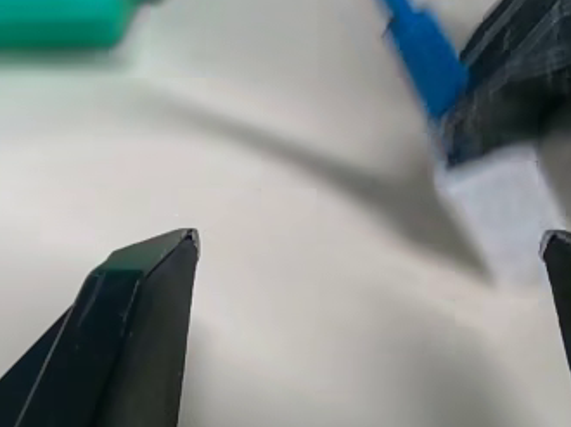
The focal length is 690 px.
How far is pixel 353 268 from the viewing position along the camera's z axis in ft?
0.510

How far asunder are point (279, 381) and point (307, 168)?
65mm

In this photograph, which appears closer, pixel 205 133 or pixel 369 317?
pixel 369 317

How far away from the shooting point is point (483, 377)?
13.2cm

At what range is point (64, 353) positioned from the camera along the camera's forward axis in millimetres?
71

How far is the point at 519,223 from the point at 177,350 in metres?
0.077

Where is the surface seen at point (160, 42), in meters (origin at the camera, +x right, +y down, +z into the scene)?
(-0.041, -0.057, 0.228)

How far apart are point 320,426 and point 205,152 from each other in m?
0.088

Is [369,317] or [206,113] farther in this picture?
[206,113]

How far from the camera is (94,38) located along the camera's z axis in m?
0.216

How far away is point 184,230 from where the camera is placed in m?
0.105

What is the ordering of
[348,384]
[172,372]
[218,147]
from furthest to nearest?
[218,147], [348,384], [172,372]

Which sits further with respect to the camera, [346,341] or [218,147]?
[218,147]

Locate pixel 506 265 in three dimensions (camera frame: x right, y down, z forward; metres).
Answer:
(0.046, 0.011, 0.142)

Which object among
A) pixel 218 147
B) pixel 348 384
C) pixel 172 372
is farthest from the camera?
pixel 218 147

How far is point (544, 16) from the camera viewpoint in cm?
12.2

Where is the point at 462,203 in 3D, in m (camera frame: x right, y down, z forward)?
(0.035, -0.002, 0.136)

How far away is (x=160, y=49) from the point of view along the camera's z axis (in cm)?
22.5

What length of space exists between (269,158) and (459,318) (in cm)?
7.0

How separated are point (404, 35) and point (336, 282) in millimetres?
56

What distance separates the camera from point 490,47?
130 mm

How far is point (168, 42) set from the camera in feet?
0.745

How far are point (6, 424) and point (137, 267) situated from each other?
23 millimetres
